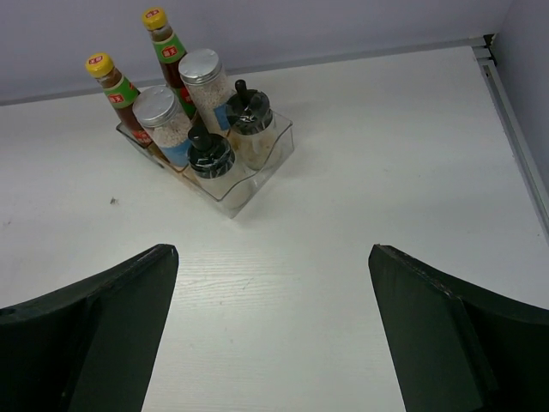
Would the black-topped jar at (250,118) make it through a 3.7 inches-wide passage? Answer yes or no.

Yes

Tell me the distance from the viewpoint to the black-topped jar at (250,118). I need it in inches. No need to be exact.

17 inches, roughly.

